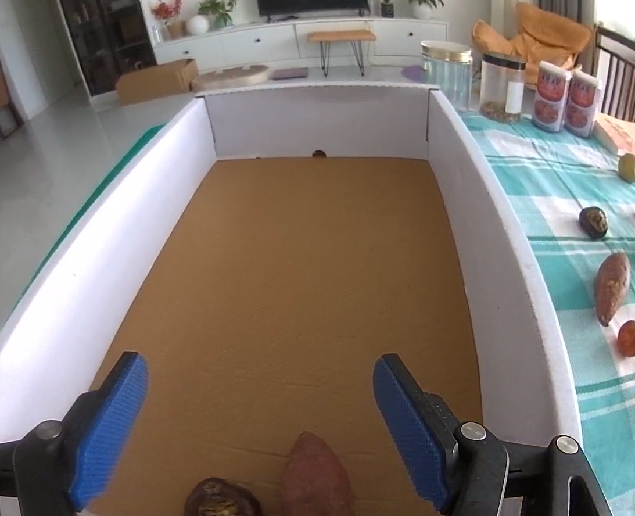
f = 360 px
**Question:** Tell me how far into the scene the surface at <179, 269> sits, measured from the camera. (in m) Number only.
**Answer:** 0.315

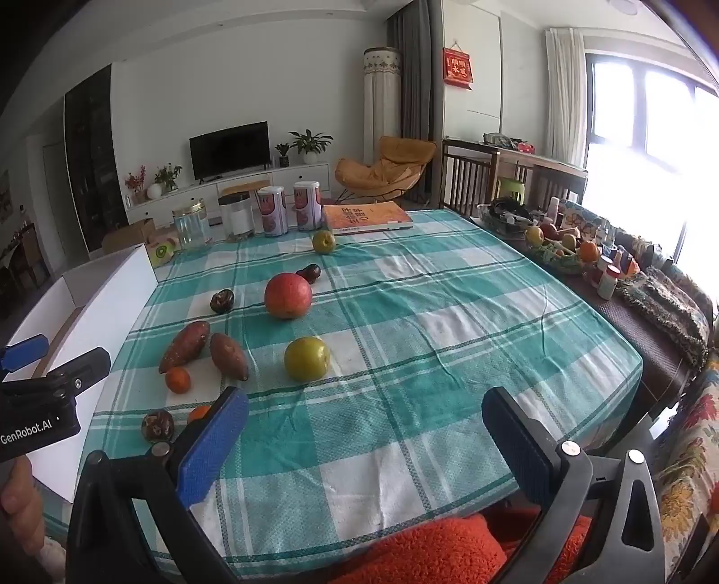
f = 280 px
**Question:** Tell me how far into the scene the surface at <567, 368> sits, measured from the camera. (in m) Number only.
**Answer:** 0.289

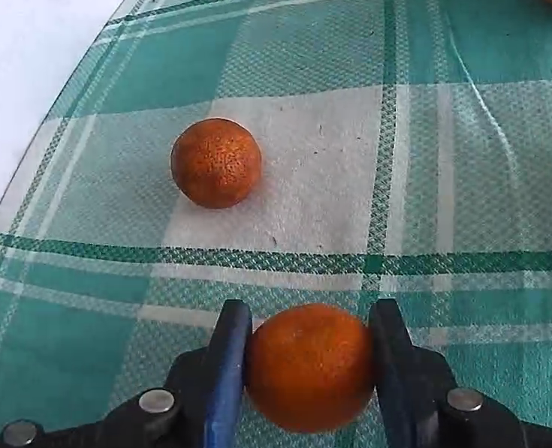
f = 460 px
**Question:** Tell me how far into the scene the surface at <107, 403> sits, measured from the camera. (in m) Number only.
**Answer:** 0.144

